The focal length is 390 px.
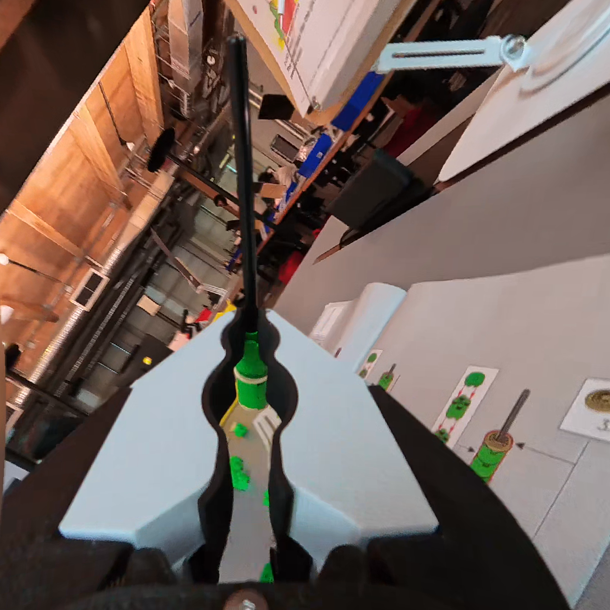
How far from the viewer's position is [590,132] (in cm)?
24.6

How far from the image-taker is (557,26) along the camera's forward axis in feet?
1.266

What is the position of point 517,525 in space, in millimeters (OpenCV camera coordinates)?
(35, 38, 67)

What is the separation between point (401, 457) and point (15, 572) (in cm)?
6.9

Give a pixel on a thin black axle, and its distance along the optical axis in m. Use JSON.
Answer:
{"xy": [241, 182], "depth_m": 0.115}

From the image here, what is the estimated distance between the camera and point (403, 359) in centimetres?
25.3

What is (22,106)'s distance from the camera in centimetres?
262.5

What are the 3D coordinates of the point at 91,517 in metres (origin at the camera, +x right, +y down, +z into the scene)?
(-0.036, 0.036, 0.058)

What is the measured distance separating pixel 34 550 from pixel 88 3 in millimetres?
3812

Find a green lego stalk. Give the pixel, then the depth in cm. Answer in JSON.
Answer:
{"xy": [250, 377], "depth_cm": 15.0}

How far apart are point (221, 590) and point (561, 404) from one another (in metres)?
0.142

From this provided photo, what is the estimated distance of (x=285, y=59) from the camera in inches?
15.70

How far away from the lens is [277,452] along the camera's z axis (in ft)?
0.246

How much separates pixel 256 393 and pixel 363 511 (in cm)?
9.6

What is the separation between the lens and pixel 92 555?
2.07 inches

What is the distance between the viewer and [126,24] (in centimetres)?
286.7
